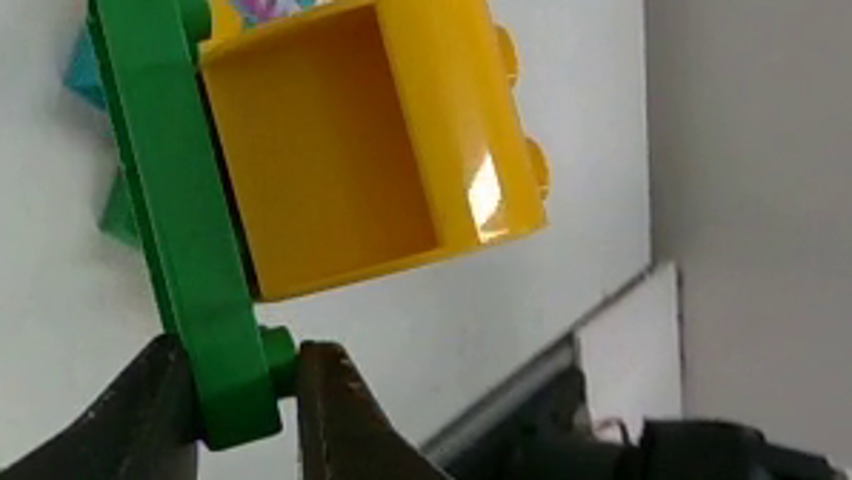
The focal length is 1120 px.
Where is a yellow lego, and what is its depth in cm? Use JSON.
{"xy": [375, 150], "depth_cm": 13.1}
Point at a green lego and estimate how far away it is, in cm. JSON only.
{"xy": [147, 15], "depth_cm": 13.7}
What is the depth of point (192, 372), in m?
0.138
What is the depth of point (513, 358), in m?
0.589
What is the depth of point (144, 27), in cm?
13.7
